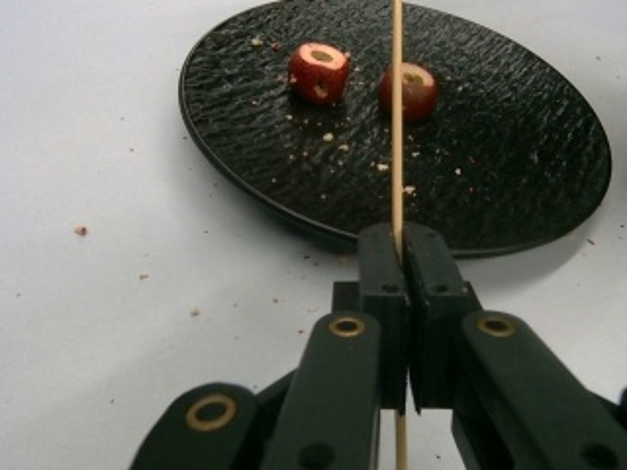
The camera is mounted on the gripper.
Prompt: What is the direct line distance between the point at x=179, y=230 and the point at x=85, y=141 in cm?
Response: Around 6.9 centimeters

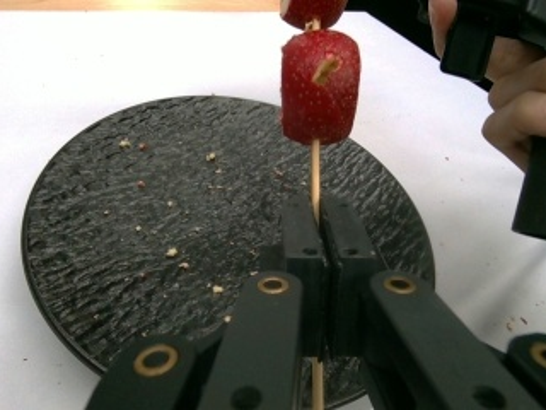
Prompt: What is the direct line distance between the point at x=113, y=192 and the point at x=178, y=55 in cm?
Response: Around 19.4 centimeters

